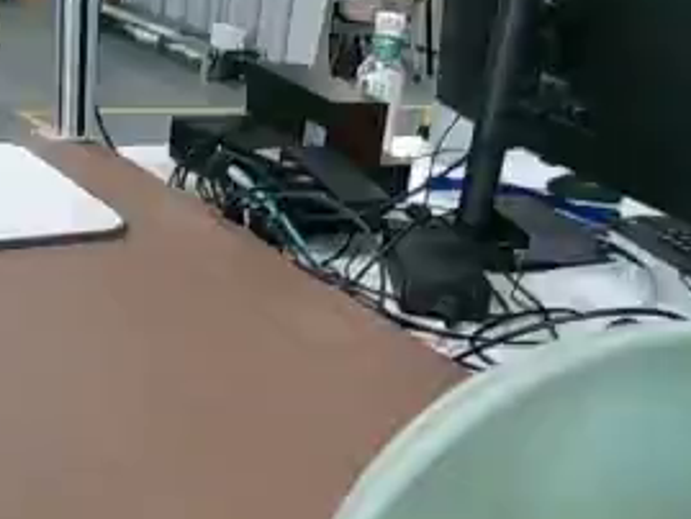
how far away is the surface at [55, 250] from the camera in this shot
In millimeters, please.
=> 913 mm
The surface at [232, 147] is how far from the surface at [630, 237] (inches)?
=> 18.9 in
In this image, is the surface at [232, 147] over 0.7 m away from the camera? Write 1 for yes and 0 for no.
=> 1
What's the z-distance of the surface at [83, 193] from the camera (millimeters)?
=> 1063 mm
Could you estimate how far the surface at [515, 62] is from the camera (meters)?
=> 1.087 m
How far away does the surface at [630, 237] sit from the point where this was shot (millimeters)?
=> 1188 mm
